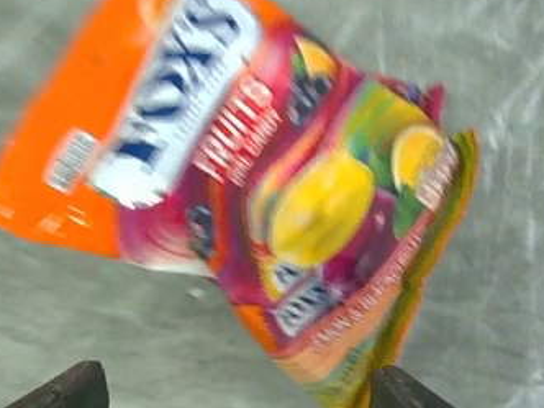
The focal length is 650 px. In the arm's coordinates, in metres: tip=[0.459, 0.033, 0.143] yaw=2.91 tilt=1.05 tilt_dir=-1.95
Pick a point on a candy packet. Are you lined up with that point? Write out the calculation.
Candy packet: pixel (197, 138)
Where the gripper would land if lowered vertically: (176, 382)
Error right in the picture ≈ -0.003 m
Error up in the picture ≈ 0.083 m
Picture right, in the arm's axes = (cos(yaw), sin(yaw)) = (cos(2.91), sin(2.91)) = (-0.973, 0.230)
Picture up, in the arm's axes = (-sin(yaw), cos(yaw)) = (-0.230, -0.973)
Move = error right * picture right + error up * picture up = -0.003 * (-0.973, 0.230) + 0.083 * (-0.230, -0.973) = (-0.016, -0.081) m
Target = tip + move = (0.459, 0.033) + (-0.016, -0.081) = (0.443, -0.048) m
Distance to move = sqrt((-0.016)^2 + (-0.081)^2) = 0.083 m
Lined up (within 0.02 m)? 0.083 >= 0.02, so no
